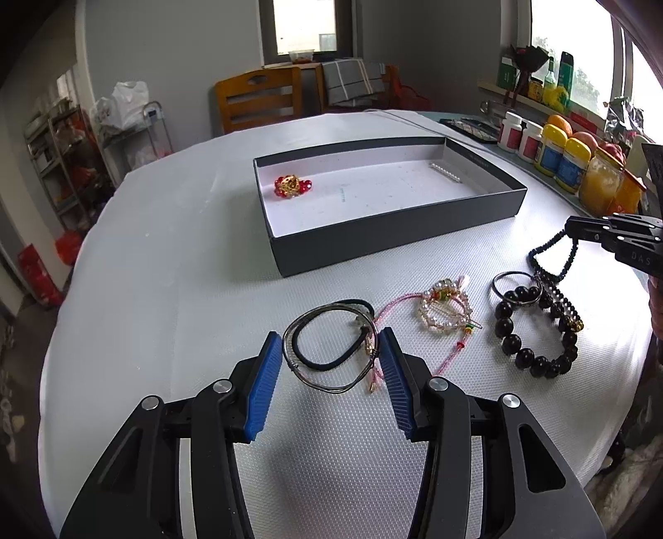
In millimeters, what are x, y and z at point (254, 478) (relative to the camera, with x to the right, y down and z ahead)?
(-43, 113, 103)

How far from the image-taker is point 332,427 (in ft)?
0.41

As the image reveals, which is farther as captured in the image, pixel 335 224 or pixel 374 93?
pixel 374 93

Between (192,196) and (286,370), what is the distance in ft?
0.95

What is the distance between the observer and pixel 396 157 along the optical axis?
337mm

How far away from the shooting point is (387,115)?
561 mm

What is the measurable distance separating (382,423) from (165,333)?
6.71 inches

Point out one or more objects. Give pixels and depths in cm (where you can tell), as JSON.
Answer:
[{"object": "bench", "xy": [165, 270], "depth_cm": 21.5}, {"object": "black hair tie", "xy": [331, 331]}, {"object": "wire bangle", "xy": [331, 353]}]

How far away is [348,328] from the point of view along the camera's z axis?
0.556 feet

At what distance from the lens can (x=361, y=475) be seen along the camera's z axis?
0.10 metres

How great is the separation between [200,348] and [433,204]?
0.21 meters

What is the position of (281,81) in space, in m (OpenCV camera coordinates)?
(-0.237, -0.910, 0.934)

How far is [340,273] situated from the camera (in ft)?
0.67

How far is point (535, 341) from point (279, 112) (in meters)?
1.30

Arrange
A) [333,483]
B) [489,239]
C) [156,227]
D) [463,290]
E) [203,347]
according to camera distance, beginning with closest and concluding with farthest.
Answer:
[333,483], [203,347], [463,290], [489,239], [156,227]

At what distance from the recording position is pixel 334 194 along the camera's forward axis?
280 mm

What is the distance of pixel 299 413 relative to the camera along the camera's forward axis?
5.17 inches

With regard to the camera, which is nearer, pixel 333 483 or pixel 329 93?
pixel 333 483
